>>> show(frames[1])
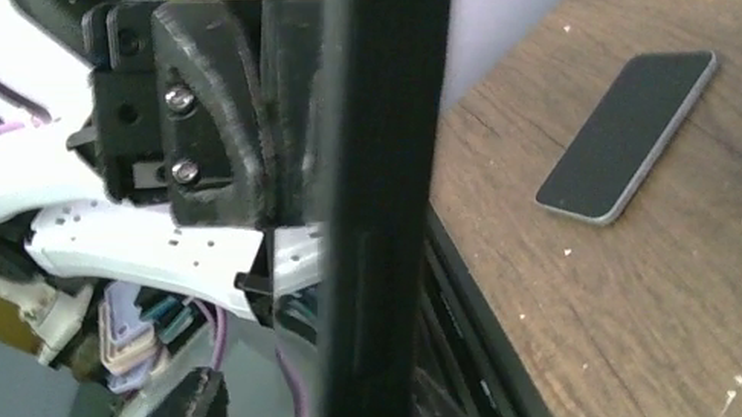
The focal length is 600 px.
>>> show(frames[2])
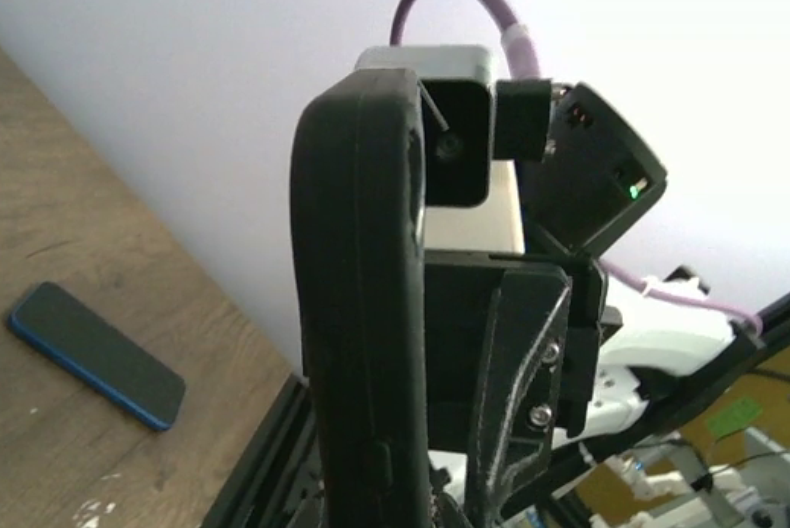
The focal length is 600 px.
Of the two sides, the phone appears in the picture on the left.
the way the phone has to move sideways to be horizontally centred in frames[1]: left.
